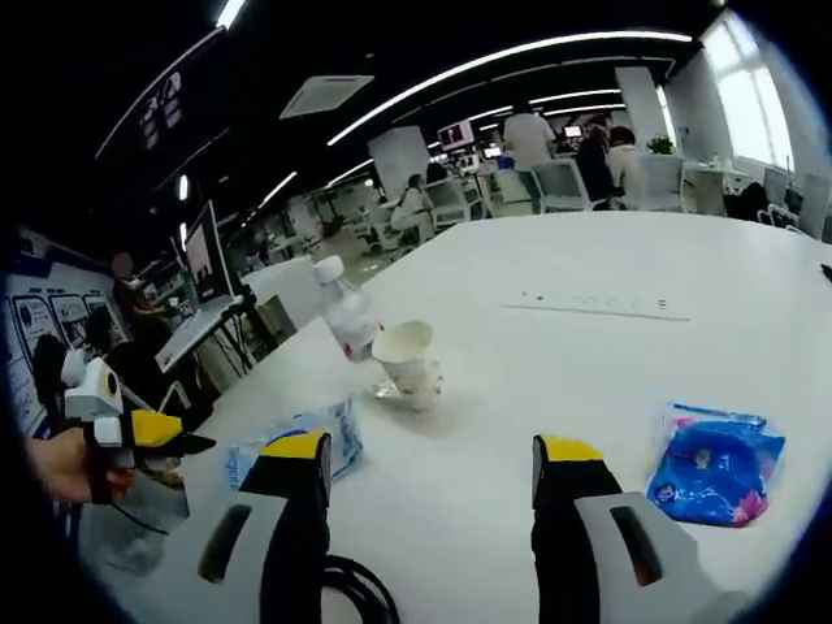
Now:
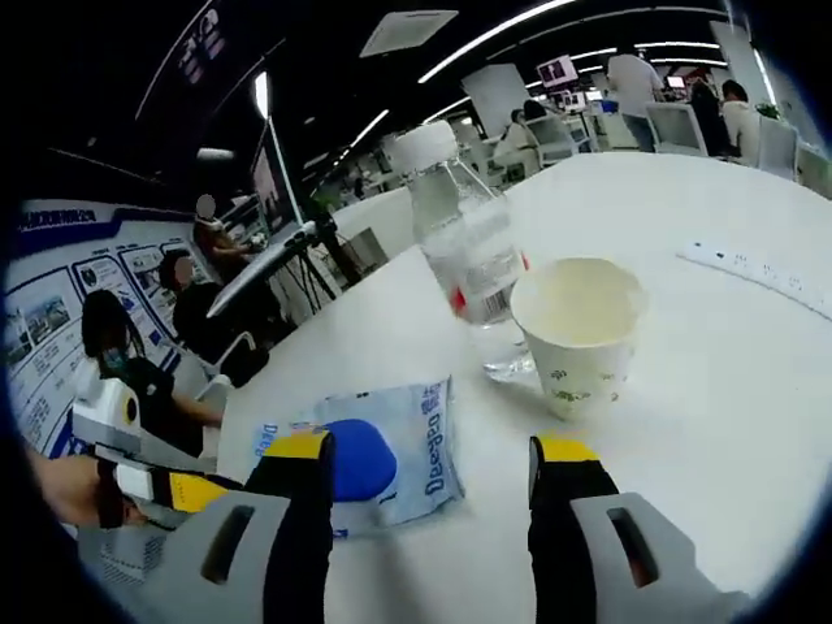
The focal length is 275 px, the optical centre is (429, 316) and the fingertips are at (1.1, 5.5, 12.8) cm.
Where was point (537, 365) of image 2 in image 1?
[392, 380]
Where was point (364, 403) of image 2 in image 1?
[300, 420]
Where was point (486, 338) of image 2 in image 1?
[366, 371]
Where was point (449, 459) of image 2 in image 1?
[353, 433]
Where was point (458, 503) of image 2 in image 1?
[361, 455]
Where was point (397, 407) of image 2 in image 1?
[321, 419]
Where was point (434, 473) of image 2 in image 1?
[347, 444]
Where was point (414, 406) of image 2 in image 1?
[331, 416]
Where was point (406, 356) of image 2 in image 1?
[321, 389]
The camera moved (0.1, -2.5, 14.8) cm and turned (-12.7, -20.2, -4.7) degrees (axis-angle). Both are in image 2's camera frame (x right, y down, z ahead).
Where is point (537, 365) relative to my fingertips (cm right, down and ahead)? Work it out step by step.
Same point in image 1: (392, 380)
Lens distortion: too large to triangulate
Estimated depth ~ 13.3 cm
Right of the camera ~ 5.6 cm
Down from the camera ~ 2.6 cm
From the fingertips = (right, down, depth) - fingertips = (5.6, 2.6, 13.3) - (1.1, 5.5, 12.8) = (4.5, -2.9, 0.5) cm
Would the fingertips close on that exact spot? no
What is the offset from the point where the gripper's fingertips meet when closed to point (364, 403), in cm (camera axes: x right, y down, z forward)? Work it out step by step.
Same point in image 1: (300, 420)
Lens distortion: too large to triangulate
Estimated depth ~ 21.9 cm
Right of the camera ~ -5.4 cm
Down from the camera ~ 7.3 cm
From the fingertips = (right, down, depth) - fingertips = (-5.4, 7.3, 21.9) - (1.1, 5.5, 12.8) = (-6.5, 1.8, 9.1) cm
Would the fingertips close on that exact spot? no
